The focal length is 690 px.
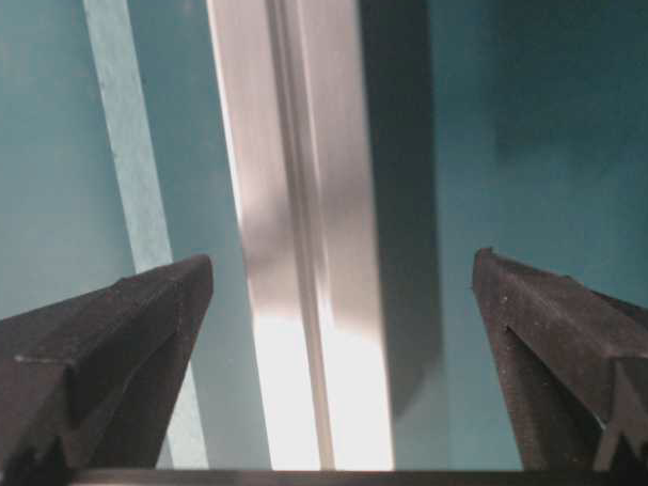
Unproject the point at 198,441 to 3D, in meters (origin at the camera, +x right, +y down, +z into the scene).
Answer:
(-0.042, 0.066, 0.228)

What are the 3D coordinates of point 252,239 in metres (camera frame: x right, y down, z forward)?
(-0.015, -0.001, 0.150)

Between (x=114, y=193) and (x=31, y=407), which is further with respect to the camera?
(x=114, y=193)

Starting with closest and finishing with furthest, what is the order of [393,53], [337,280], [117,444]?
[117,444] → [337,280] → [393,53]

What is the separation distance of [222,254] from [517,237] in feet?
0.289

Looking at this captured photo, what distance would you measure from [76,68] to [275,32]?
80 millimetres

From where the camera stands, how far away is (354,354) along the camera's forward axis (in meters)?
0.158

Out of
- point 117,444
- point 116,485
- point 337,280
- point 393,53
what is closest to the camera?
point 116,485

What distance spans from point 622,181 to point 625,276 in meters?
0.030

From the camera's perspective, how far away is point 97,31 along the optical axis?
19.0cm

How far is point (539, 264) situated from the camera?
209 millimetres

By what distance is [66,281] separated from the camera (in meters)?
0.211

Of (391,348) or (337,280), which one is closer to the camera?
(337,280)

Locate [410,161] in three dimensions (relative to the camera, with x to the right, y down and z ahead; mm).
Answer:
(25, -23, 200)

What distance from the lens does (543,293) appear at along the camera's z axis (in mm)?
120

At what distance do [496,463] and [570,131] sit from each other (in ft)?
0.363

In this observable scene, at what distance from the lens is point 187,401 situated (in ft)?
0.732

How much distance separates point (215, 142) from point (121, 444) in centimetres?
10.3

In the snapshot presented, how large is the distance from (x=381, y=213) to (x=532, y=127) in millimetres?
49

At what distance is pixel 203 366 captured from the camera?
8.63 inches

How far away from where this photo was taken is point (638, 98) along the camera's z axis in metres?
0.195

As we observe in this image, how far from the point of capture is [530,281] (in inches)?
5.04
